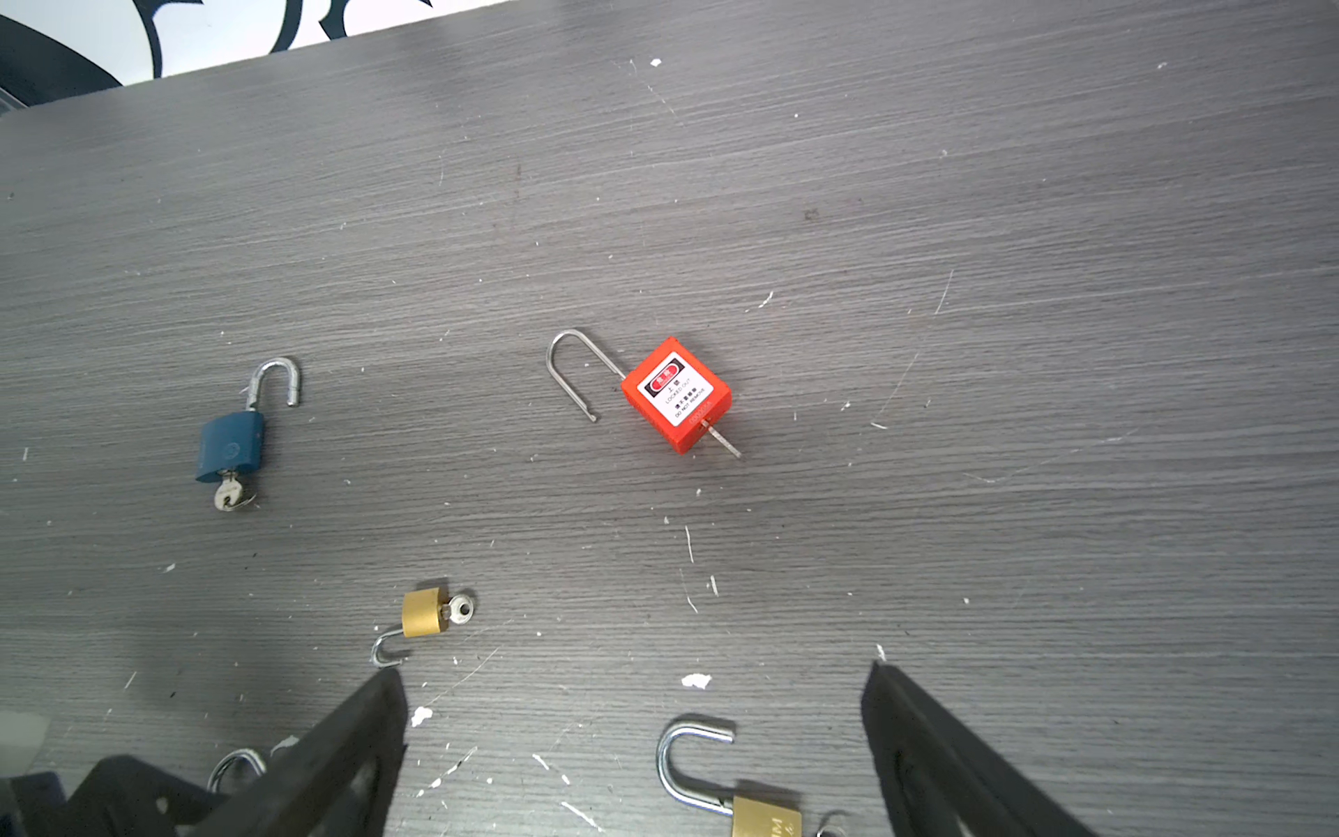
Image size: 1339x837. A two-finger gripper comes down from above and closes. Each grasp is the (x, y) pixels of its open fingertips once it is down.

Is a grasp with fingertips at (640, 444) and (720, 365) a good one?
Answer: Yes

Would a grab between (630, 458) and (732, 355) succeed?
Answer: Yes

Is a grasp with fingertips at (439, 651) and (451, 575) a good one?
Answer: Yes

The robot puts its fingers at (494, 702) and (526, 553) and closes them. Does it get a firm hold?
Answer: No

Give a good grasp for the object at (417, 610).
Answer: [[441, 566], [444, 656]]

